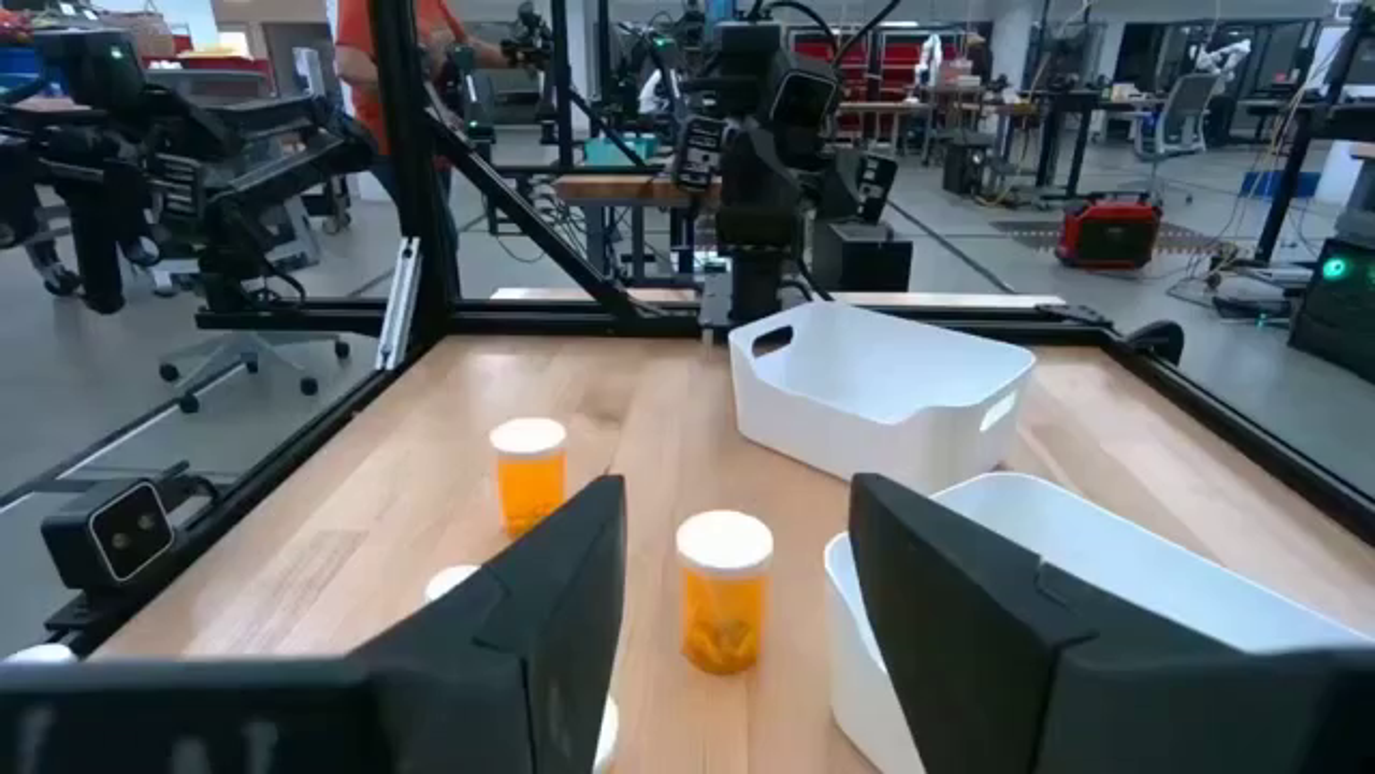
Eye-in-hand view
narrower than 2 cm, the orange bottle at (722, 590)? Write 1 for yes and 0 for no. 0
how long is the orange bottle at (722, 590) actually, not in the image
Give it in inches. about 3.1 in
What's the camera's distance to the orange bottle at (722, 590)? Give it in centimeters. about 31.5 cm
